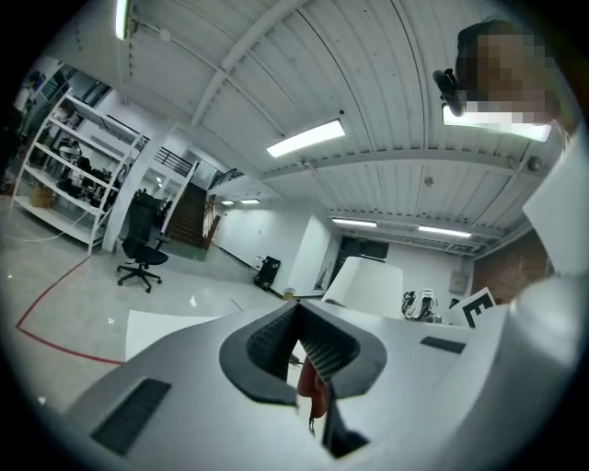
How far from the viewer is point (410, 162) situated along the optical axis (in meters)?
1.398

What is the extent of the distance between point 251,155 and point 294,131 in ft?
4.296

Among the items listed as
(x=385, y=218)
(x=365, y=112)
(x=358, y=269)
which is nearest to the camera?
(x=358, y=269)

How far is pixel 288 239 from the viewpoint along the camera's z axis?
12.363ft

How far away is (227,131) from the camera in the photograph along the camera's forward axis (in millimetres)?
2169

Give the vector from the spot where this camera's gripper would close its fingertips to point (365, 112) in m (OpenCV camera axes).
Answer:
(0.820, -1.472, 1.105)

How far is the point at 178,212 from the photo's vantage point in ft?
12.347

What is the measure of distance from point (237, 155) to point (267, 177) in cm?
85.1

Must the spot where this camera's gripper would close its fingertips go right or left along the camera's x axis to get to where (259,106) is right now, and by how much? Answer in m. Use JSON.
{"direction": "left", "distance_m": 0.513}

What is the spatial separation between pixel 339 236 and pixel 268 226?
2.676 m

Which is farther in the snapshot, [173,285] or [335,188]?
[335,188]

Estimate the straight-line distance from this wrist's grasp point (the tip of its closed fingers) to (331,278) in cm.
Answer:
553.3

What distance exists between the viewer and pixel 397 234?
3.512 m

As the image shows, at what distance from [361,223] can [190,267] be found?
398.5cm

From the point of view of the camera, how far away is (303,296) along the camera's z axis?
12.746ft

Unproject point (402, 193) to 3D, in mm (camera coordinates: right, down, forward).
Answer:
(2073, -767, 2236)

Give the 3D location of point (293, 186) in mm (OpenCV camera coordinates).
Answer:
(-53, -1225, 3496)

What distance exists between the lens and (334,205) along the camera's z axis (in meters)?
3.788

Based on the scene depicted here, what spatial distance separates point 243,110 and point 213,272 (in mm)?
3245

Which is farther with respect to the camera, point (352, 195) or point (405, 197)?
point (352, 195)

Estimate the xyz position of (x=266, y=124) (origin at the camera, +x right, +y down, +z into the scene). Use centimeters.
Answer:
(-46.0, -174.5, 186.8)

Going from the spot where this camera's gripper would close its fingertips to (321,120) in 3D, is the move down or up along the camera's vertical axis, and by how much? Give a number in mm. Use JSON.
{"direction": "up", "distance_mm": 1564}

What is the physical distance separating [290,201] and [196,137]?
296.8 centimetres

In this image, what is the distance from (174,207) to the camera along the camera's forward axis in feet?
10.648

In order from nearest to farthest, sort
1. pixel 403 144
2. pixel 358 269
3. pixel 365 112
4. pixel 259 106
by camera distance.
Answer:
pixel 358 269, pixel 365 112, pixel 403 144, pixel 259 106

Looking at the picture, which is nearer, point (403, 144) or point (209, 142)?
point (403, 144)

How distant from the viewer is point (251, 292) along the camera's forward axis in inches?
116.40
